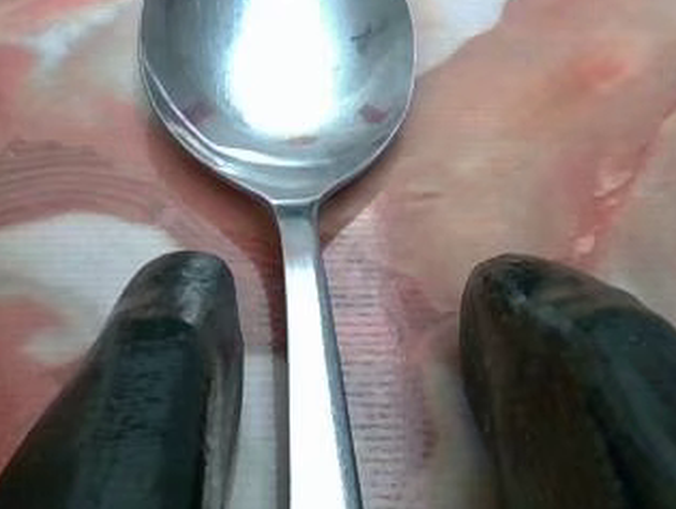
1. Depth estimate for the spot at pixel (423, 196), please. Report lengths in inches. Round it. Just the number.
5
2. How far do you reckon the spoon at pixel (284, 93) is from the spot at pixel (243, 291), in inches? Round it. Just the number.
1
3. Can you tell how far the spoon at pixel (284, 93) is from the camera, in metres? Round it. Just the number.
0.12
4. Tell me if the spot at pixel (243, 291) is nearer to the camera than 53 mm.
no
